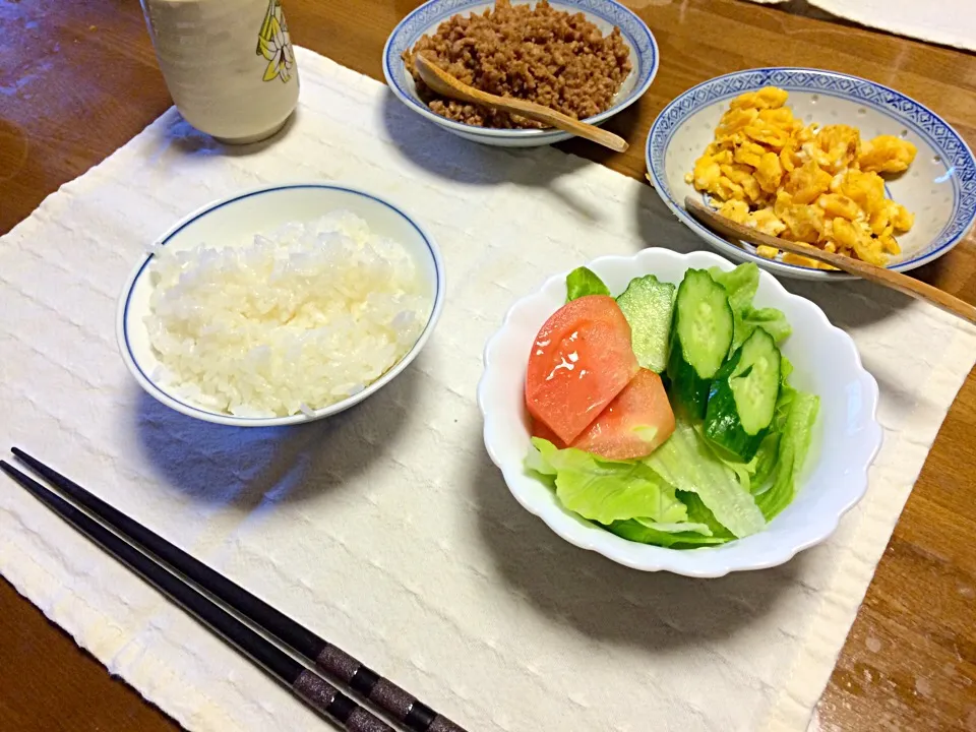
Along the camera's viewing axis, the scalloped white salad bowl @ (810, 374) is 13 inches out.
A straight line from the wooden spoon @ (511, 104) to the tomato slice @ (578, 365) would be 7 inches long.
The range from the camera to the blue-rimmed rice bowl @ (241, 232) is 16 inches.
